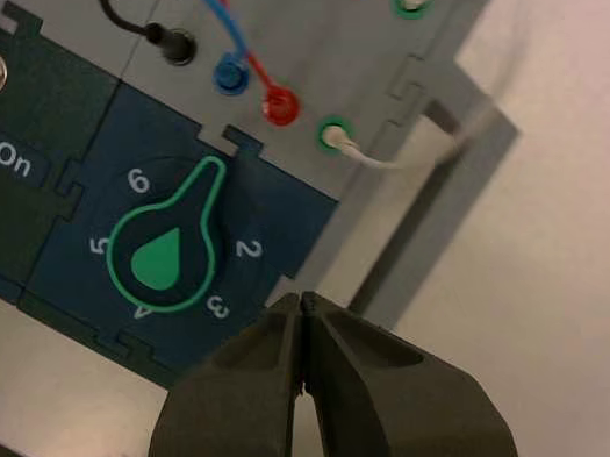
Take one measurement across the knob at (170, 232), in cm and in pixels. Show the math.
True size ≈ 3.9 cm
Edge pixels: (113, 228), (216, 236)
Size in pixels = √((216 - 113)² + (236 - 228)²) = 103 px
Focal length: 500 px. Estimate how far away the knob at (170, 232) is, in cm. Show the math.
Distance = focal length · true size / size in pixels = 500 · 3.9 / 103 = 18.9 cm
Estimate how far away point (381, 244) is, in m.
0.201
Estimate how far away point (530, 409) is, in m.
0.259
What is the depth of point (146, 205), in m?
0.203
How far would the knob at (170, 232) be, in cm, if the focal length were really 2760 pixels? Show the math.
Distance = focal length · true size / size in pixels = 2760 · 3.9 / 103 = 104.5 cm
